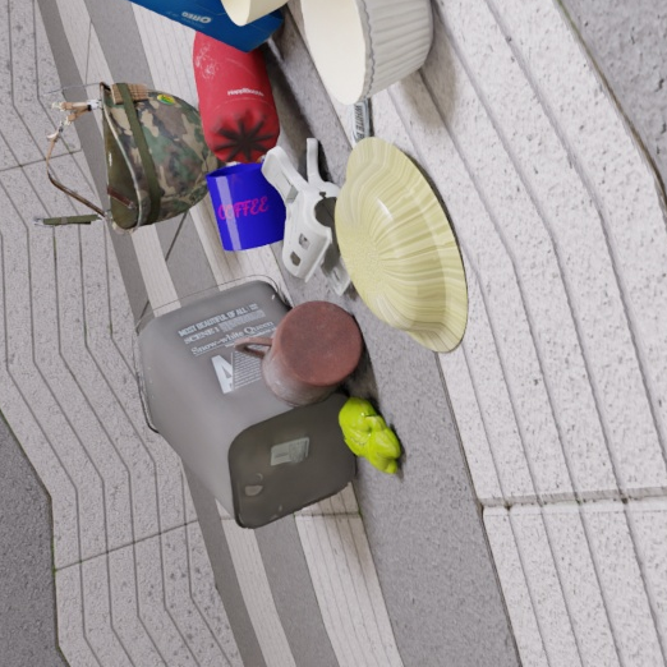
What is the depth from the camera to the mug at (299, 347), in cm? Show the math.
Edges: (266, 384), (352, 315)
True size across the line of sight: about 11.2 cm
Apparent size = sqrt((352 - 266)^2 + (384 - 315)^2) = 110 px
Focal length: about 1170 px
Distance from the camera = focal length * true size / apparent size = 1170 * 11.2 / 110 = 119.1 cm
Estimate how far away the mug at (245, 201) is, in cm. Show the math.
Edges: (236, 163), (258, 248)
True size across the line of sight: about 9.7 cm
Apparent size = sqrt((258 - 236)^2 + (248 - 163)^2) = 88 px
Distance from the camera = focal length * true size / apparent size = 1170 * 9.7 / 88 = 129.0 cm
